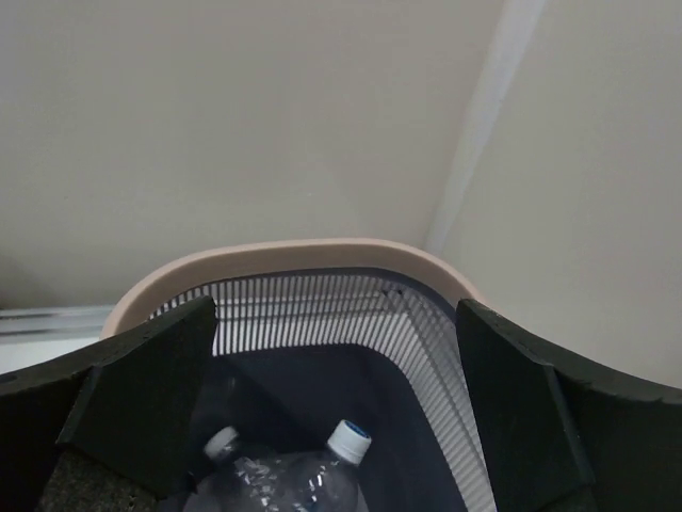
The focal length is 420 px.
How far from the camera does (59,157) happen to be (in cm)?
49.4

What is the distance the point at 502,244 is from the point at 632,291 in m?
0.204

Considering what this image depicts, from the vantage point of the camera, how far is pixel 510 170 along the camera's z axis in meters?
0.557

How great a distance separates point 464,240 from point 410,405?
14.72 inches

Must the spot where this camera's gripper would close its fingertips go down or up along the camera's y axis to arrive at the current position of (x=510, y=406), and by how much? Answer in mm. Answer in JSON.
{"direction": "down", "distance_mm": 17}

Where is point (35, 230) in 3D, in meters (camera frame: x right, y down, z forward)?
(-0.417, -0.029, 0.547)

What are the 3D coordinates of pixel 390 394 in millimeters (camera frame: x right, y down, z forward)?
(36, 128, 380)

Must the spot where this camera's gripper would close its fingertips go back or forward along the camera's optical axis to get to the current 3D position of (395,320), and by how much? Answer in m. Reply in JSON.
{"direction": "forward", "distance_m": 0.209}

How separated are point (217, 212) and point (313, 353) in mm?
306

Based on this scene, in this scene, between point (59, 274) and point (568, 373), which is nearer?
point (568, 373)

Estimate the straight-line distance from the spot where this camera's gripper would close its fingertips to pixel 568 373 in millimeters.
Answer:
85

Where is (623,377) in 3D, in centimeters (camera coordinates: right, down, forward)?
(5.2, 2.4, 7.9)

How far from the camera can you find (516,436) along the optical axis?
94mm

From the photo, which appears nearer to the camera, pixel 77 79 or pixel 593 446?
pixel 593 446

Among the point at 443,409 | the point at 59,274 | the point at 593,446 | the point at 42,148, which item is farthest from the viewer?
the point at 59,274

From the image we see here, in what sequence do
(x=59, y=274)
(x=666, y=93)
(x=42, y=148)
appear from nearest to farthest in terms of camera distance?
(x=666, y=93)
(x=42, y=148)
(x=59, y=274)

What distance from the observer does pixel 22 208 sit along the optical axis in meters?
0.523

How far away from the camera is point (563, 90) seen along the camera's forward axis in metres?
0.466

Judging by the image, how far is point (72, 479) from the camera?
0.074m

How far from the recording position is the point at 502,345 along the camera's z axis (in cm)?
10.3

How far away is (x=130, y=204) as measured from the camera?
0.557m

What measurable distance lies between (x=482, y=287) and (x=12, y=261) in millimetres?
666

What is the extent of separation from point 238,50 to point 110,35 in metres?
0.129

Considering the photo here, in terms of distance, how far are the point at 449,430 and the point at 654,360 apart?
20.4cm

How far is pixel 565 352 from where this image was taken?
9.3 centimetres

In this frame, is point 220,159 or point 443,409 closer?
point 443,409

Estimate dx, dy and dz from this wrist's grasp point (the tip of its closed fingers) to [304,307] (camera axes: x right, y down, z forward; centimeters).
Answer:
(-3.3, 2.6, 20.0)
